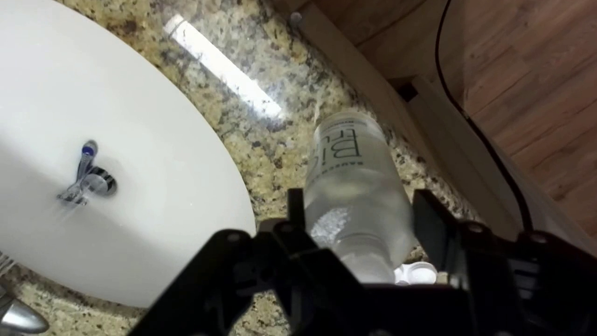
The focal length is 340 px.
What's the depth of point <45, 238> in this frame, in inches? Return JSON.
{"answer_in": 19.0}
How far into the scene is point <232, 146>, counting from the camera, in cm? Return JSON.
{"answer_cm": 30.6}
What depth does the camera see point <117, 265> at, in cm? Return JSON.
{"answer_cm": 50.1}
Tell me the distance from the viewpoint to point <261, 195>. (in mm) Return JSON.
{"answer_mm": 326}
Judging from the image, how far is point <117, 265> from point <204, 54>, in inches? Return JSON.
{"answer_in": 14.9}
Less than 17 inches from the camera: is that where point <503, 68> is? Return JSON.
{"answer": false}
